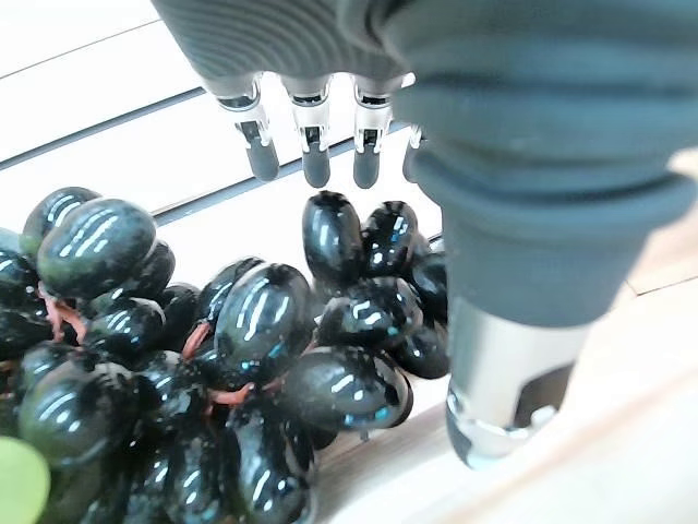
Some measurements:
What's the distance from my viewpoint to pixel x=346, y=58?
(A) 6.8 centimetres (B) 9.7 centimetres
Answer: A
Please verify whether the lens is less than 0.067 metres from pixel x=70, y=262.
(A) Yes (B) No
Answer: B
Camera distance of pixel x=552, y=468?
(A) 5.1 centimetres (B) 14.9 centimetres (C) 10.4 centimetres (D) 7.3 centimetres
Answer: B
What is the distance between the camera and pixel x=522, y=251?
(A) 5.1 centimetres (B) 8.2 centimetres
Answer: A
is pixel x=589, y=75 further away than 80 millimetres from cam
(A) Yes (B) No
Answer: B
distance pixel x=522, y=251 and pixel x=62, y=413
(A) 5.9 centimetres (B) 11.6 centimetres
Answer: B
